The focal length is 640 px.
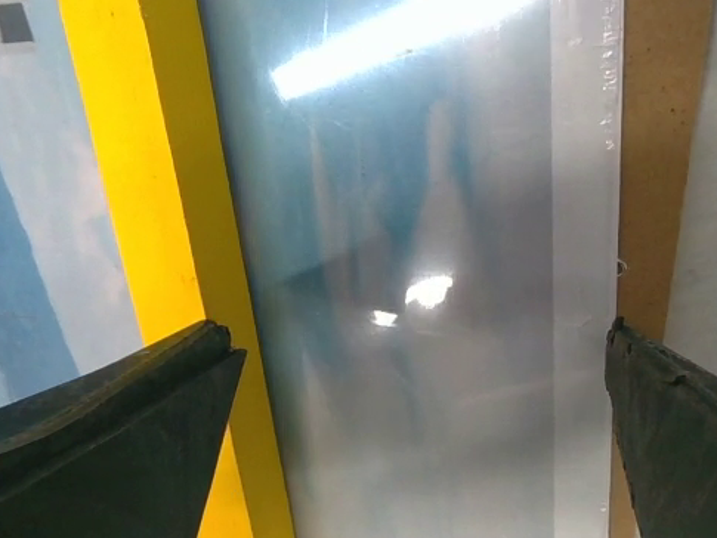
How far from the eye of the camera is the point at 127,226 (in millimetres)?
160

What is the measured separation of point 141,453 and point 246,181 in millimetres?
77

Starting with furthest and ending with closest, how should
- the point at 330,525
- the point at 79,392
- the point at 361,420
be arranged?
the point at 330,525
the point at 361,420
the point at 79,392

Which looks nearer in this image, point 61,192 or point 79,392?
point 79,392

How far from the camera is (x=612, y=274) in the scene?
0.143 metres

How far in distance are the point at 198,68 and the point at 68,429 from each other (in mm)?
92

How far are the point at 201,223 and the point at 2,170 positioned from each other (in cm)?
7.4

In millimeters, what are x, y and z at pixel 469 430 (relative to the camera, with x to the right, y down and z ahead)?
(30, 44, 171)

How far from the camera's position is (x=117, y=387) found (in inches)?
4.13

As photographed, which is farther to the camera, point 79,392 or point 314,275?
point 314,275

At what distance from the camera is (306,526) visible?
0.206 m

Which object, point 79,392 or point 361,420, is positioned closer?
point 79,392

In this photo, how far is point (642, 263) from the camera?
0.461 feet

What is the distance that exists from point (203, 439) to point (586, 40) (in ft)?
0.371

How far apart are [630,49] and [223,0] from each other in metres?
0.091

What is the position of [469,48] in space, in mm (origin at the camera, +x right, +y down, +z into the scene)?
(24, -47, 134)

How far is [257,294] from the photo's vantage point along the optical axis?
0.582ft

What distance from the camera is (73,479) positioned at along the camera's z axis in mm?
90

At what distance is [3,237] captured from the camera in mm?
202

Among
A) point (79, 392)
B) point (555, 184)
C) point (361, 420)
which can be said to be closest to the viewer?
point (79, 392)

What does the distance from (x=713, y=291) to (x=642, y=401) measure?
42mm

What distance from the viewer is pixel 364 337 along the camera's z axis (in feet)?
0.561

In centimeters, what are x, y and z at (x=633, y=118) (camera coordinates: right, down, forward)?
(5.8, -3.2, 12.9)
